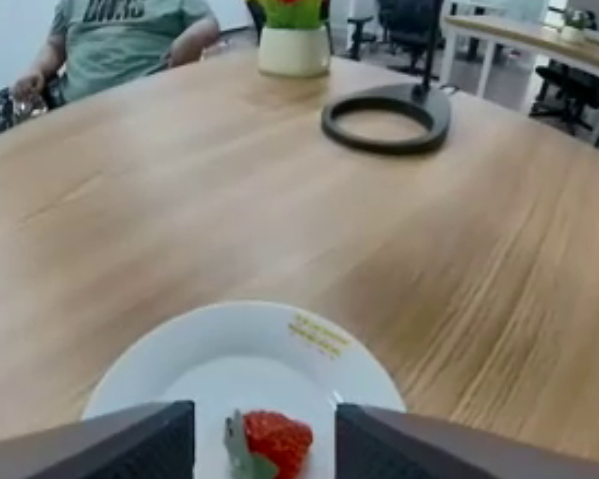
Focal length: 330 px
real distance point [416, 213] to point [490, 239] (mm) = 62
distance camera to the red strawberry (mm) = 131
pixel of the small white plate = [217, 355]
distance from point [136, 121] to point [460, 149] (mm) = 418
